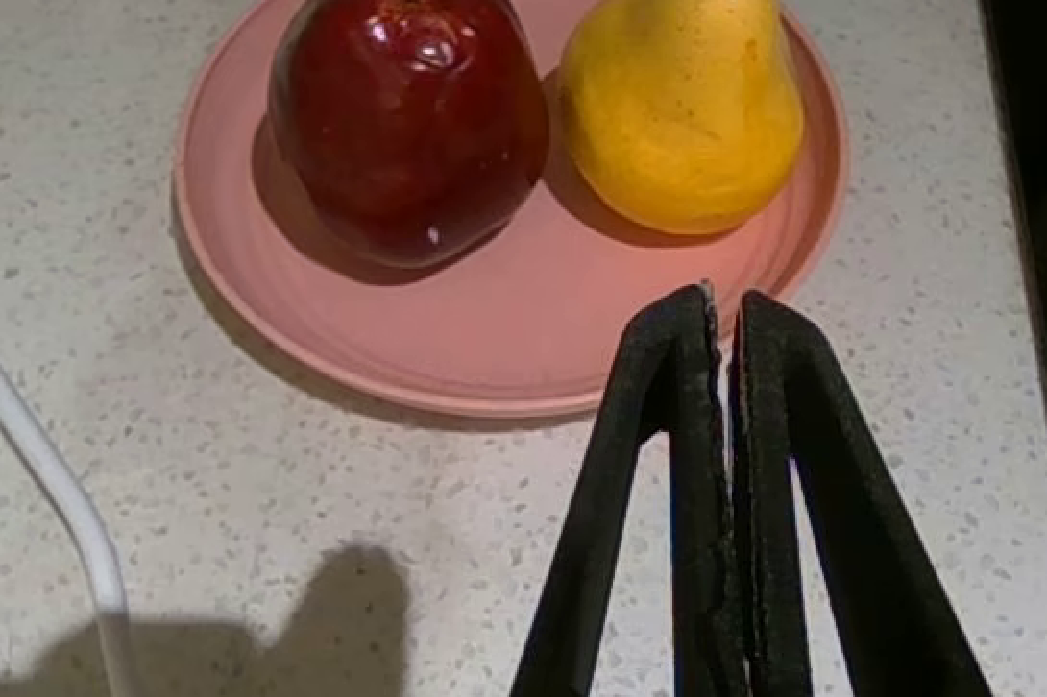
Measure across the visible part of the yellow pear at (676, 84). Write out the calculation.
Real size ≈ 6.4 cm
Endpoints: (562, 96), (791, 74)
Apparent size = sqrt((791 - 562)^2 + (96 - 74)^2) = 230 px
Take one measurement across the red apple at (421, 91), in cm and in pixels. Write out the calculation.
Real size ≈ 7.1 cm
Endpoints: (295, 170), (522, 29)
Apparent size = sqrt((522 - 295)^2 + (170 - 29)^2) = 267 px
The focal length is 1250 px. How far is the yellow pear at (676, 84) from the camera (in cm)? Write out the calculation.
Depth = focal length * real size / apparent size = 1250 * 6.4 / 230 = 34.8 cm
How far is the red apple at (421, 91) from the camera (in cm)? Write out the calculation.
Depth = focal length * real size / apparent size = 1250 * 7.1 / 267 = 33.2 cm
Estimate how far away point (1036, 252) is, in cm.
37.8
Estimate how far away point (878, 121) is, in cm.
40.7
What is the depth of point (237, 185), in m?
0.377
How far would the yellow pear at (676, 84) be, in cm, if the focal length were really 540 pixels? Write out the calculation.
Depth = focal length * real size / apparent size = 540 * 6.4 / 230 = 15.0 cm
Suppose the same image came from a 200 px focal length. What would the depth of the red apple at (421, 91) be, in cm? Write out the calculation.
Depth = focal length * real size / apparent size = 200 * 7.1 / 267 = 5.3 cm
